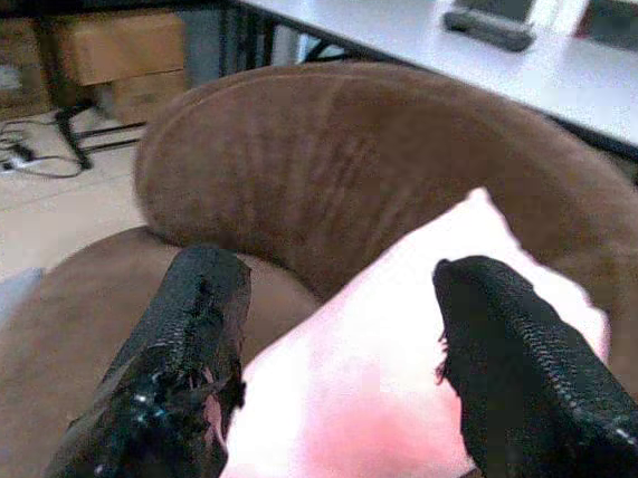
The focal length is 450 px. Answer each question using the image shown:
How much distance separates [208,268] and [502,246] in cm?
35.5

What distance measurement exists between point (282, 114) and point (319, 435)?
0.52 meters

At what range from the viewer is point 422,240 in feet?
1.45

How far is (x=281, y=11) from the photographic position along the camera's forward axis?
3.125 ft

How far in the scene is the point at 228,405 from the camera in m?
0.07

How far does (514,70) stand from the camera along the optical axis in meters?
0.81

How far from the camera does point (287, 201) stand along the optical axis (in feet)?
2.47

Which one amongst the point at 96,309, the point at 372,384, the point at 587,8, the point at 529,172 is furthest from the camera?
the point at 587,8

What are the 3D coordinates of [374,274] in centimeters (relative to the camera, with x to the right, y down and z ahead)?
(5.4, 3.4, 43.8)

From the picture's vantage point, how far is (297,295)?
0.77 metres

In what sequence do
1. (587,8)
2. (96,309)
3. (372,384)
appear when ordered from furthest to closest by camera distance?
(587,8)
(96,309)
(372,384)

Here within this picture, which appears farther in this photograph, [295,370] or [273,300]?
[273,300]

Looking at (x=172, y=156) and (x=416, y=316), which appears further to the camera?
(x=172, y=156)

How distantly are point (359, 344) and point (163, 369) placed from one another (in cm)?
30.7

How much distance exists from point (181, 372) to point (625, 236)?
496 millimetres

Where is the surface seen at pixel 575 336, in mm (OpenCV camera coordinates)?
(40, 15, 71)

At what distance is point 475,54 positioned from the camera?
34.03 inches

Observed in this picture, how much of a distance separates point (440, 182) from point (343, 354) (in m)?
0.31

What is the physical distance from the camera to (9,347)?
0.60 meters

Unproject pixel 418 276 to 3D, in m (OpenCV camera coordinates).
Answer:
(0.084, 0.032, 0.385)

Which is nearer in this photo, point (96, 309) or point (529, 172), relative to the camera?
point (529, 172)

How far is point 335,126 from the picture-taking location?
27.55 inches

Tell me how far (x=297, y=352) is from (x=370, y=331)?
92 millimetres
